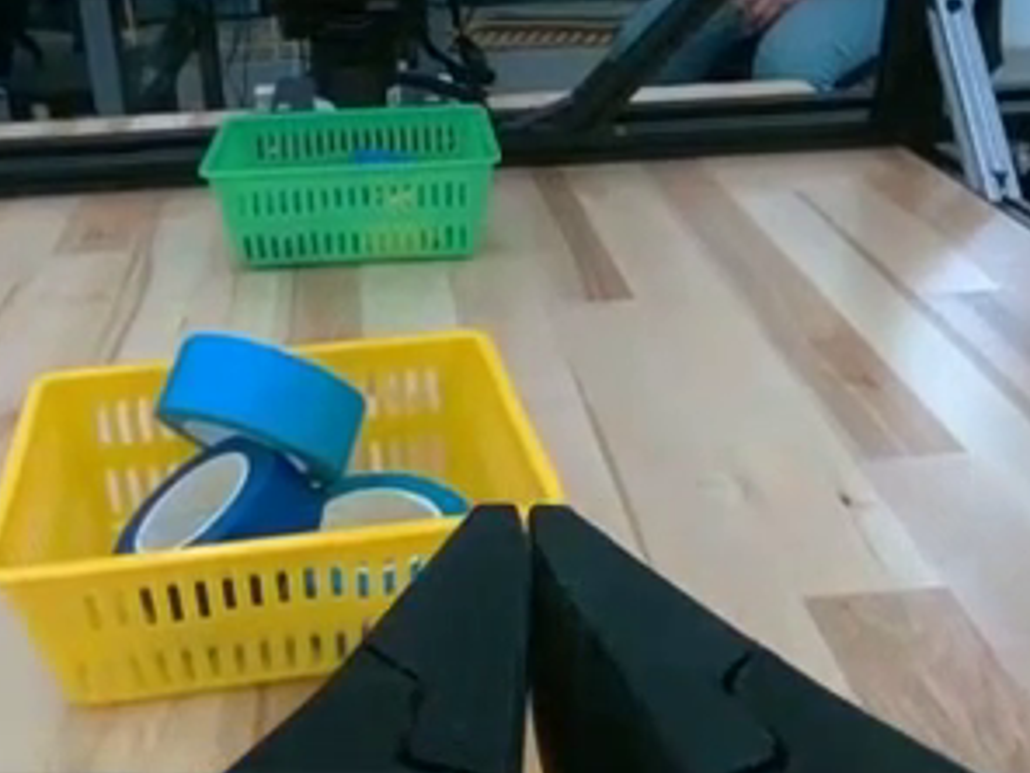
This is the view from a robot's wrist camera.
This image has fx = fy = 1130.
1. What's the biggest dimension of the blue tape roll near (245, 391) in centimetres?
About 5.7 cm
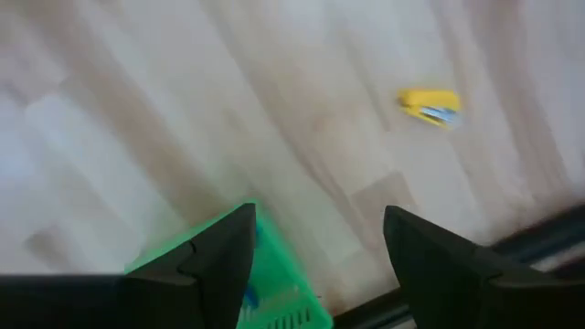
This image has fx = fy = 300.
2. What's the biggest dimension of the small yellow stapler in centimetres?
About 3.9 cm
